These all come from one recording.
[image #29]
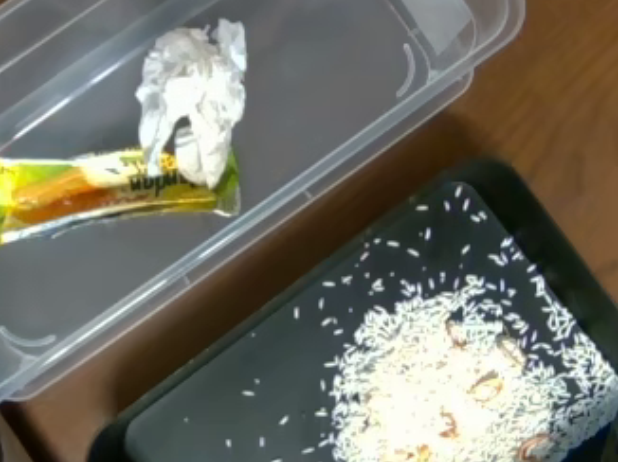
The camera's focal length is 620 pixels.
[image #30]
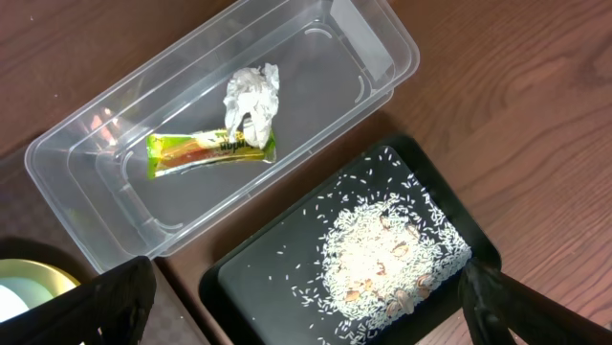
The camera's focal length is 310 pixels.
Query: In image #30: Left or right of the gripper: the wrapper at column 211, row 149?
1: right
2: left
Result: 2: left
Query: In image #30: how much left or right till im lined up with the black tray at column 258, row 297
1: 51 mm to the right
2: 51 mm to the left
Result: 2: 51 mm to the left
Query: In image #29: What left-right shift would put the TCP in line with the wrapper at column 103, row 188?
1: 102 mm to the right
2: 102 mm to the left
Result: 2: 102 mm to the left
